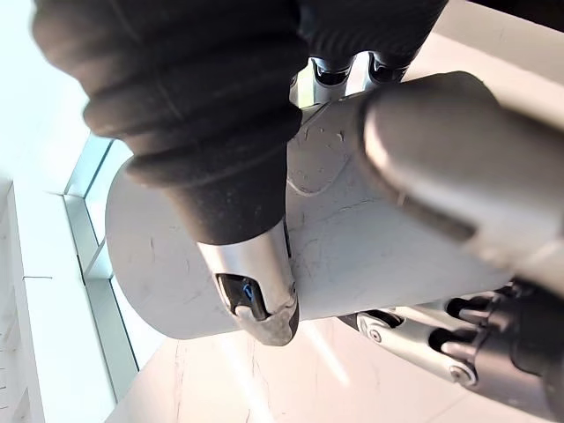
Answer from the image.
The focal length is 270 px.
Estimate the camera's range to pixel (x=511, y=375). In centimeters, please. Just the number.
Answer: 7.1
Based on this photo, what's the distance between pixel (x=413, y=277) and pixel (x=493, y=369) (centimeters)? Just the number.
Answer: 3.3
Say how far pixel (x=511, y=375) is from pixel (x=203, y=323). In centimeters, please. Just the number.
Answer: 9.8
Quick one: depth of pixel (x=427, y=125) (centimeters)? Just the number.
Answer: 7.3
